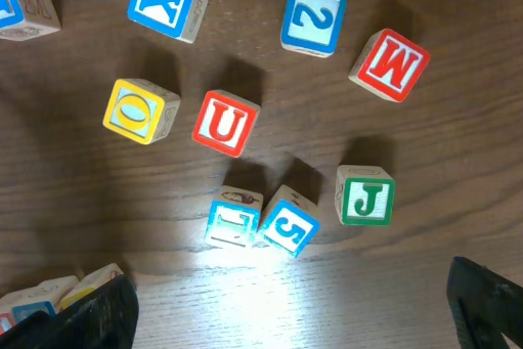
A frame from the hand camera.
Q1. If this photo were flipped top-to-bottom, would the blue block at (x=315, y=10) appear to the right or left of the blue cube at (x=167, y=10)?
A: left
B: right
A1. B

Q2. If I tell someone standing where the camera is to look left of the blue block at (x=315, y=10) to find the blue cube at (x=167, y=10), is that correct advice?
A: no
B: yes
A2. B

